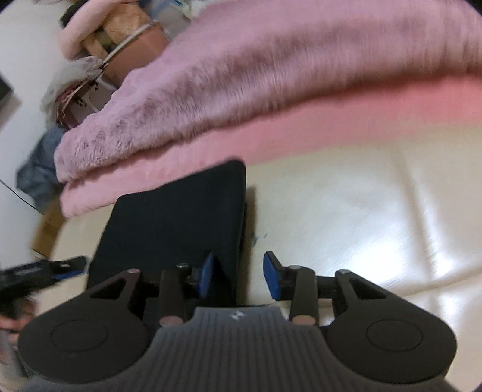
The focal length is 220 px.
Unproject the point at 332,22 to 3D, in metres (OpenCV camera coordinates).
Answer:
(0.107, -0.206, 0.179)

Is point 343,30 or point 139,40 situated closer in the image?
point 343,30

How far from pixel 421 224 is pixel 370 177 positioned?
0.06 m

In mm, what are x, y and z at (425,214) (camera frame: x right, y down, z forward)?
(147, 9, 131)

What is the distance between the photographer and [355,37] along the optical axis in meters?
0.17

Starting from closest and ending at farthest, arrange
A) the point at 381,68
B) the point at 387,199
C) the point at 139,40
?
the point at 387,199
the point at 381,68
the point at 139,40

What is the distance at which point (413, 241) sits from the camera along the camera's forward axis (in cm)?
12.9

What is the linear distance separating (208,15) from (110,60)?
2.733 ft

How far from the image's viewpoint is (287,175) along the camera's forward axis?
223mm

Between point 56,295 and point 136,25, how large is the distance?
5.684 ft

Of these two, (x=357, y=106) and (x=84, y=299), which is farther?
(x=357, y=106)

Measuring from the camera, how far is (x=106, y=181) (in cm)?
41.1

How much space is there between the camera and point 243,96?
25.6 cm

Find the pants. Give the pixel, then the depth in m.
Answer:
(178, 217), 0.205 m

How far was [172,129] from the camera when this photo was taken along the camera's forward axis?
1.006 feet

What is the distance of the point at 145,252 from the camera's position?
0.672 feet

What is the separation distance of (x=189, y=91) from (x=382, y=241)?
11.07 inches

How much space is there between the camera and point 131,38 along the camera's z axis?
1.18 meters
